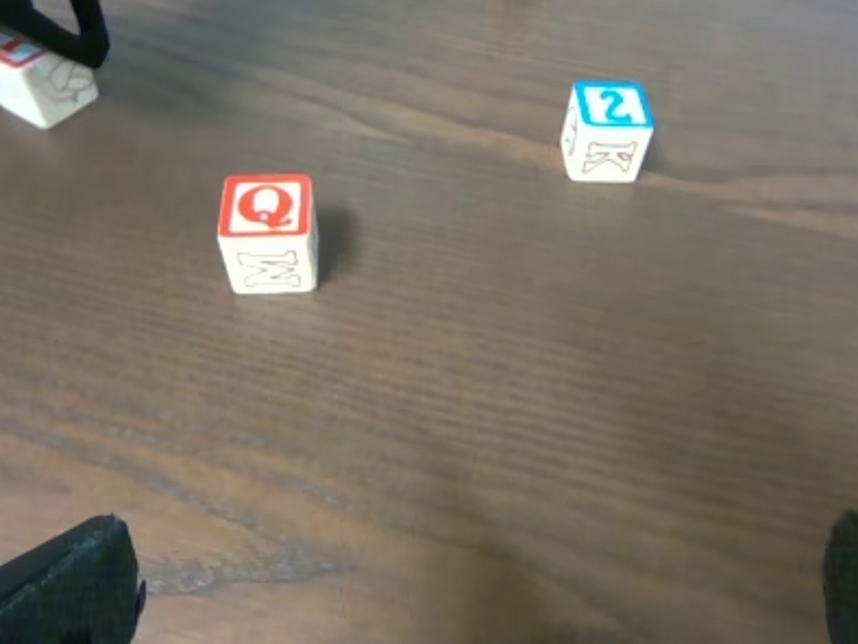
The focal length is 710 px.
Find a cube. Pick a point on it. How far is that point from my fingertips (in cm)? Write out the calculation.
Where the fingertips would meet: at (468, 569), depth ≈ 9.5 cm
Cube: at (266, 236), depth ≈ 23.4 cm
Forward = object depth - fingertip depth = 23.4 - 9.5 = 13.9 cm
Right of the fingertips ≈ -6.7 cm
Down from the fingertips ≈ -5.9 cm
Total distance = √(forward² + right² + down²) = √(13.9² + (-6.7)² + (-5.9)²) = 16.5 cm
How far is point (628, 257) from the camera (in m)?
0.28
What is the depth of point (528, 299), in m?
0.27
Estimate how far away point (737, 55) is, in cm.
37.6
